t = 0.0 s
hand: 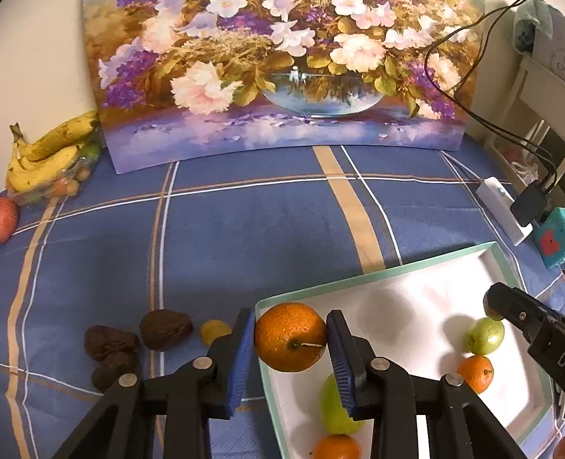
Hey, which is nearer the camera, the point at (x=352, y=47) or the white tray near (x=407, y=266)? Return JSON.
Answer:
{"value": "white tray near (x=407, y=266)"}
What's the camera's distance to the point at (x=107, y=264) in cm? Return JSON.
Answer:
{"value_cm": 22.1}
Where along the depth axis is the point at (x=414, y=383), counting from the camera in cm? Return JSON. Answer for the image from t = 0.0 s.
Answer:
{"value_cm": 6.2}
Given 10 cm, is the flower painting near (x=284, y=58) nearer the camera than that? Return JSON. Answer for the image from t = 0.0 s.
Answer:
{"value": false}
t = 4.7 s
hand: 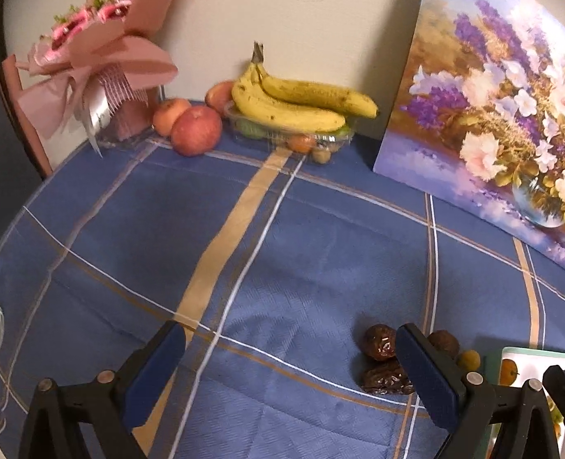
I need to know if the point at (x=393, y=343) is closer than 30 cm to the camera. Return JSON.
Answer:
{"value": true}
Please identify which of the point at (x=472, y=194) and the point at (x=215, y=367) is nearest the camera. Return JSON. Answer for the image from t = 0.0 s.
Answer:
{"value": "point at (x=215, y=367)"}
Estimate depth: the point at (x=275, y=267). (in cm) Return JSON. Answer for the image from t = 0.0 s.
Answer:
{"value_cm": 22.7}
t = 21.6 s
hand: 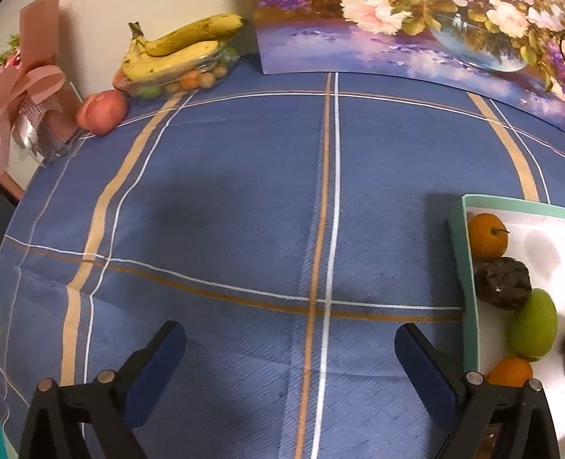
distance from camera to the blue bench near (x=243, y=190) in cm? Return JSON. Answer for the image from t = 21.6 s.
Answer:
{"value_cm": 20.2}
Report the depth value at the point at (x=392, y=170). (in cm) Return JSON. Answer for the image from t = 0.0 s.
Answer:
{"value_cm": 32.4}
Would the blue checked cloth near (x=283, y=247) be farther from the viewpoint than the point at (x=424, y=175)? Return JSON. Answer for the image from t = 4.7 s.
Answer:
{"value": false}
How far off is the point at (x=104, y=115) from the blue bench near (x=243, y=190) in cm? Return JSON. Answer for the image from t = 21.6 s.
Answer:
{"value_cm": 29.7}
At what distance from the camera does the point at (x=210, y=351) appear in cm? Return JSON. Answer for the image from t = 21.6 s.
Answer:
{"value_cm": 14.6}
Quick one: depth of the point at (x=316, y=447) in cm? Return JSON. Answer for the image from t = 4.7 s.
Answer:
{"value_cm": 14.7}
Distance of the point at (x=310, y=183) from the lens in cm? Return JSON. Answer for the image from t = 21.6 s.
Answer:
{"value_cm": 19.5}
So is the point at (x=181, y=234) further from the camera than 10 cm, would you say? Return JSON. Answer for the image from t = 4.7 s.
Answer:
{"value": true}
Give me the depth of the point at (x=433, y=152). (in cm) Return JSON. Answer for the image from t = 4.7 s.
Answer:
{"value_cm": 29.7}
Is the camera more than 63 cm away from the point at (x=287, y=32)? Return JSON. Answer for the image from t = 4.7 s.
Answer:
{"value": false}
